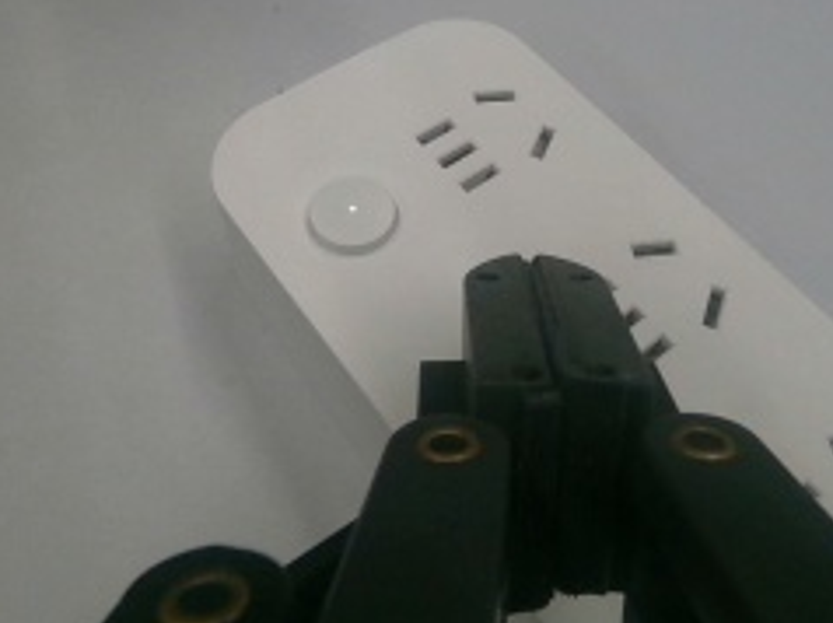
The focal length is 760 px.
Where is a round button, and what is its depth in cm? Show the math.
Pixel: (351, 215)
Edges: (322, 245), (382, 186)
Apparent size = sqrt((382 - 322)**2 + (245 - 186)**2) = 84 px
Real size ~ 1.5 cm
Distance from the camera = focal length * real size / apparent size = 760 * 1.5 / 84 = 13.6 cm
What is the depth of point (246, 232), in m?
0.13
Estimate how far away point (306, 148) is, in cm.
13.8
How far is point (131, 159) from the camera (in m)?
0.17
